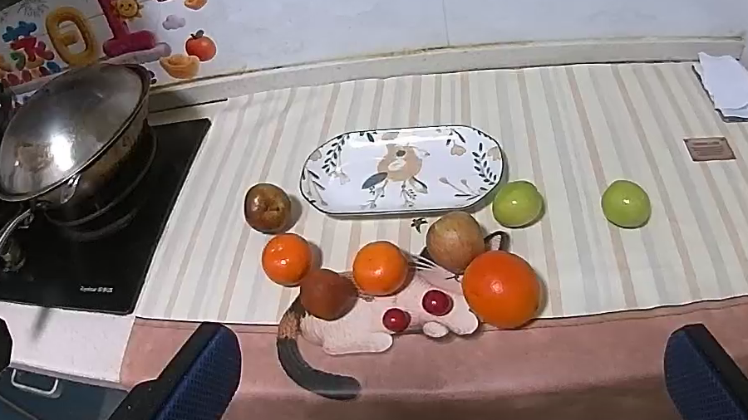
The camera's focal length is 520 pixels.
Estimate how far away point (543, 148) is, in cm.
73.2
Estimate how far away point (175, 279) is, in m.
0.621
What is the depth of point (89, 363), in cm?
53.2
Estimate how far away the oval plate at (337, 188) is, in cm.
71.8
